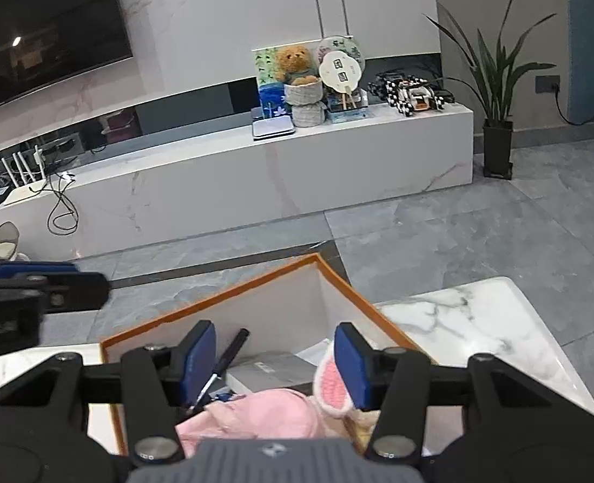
camera proximity the surface at column 573, row 397 vs the surface at column 543, row 178: surface at column 573, row 397
the surface at column 228, row 321 depth from viewpoint (centimetres): 36
the surface at column 502, row 166 distance from viewpoint (centimetres): 153
